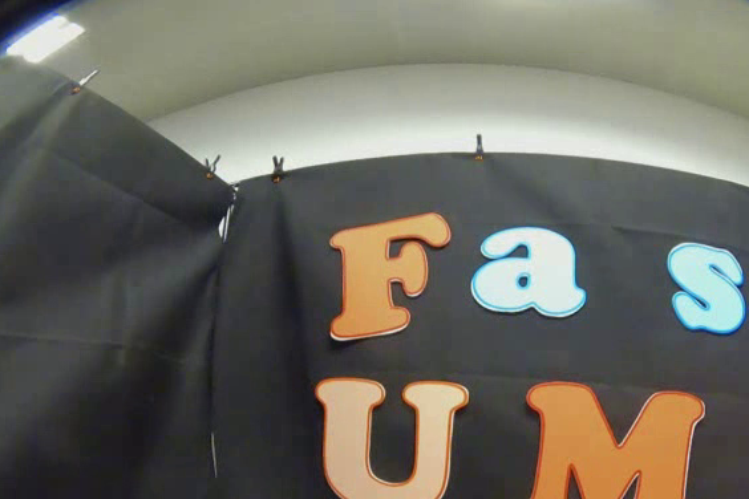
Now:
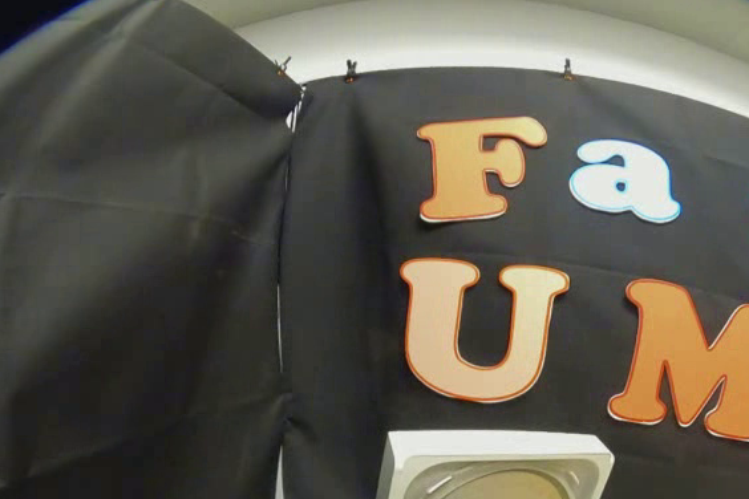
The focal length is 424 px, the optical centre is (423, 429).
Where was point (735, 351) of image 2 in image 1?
[648, 444]
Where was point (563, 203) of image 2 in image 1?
[465, 308]
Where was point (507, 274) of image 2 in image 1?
[410, 391]
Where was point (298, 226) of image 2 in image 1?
[226, 346]
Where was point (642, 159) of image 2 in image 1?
[546, 246]
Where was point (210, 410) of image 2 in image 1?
out of view
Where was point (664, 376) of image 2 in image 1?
[571, 480]
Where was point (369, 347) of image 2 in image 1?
[296, 461]
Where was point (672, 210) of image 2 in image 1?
[577, 300]
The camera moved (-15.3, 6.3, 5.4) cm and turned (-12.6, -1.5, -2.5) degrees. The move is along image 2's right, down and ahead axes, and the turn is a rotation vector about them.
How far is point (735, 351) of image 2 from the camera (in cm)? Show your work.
Same point in image 1: (648, 444)
Lens distortion: too large to triangulate
Estimated depth ≈ 64.6 cm
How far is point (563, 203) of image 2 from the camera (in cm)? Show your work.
Same point in image 1: (465, 308)
Lens distortion: too large to triangulate
Estimated depth ≈ 67.0 cm
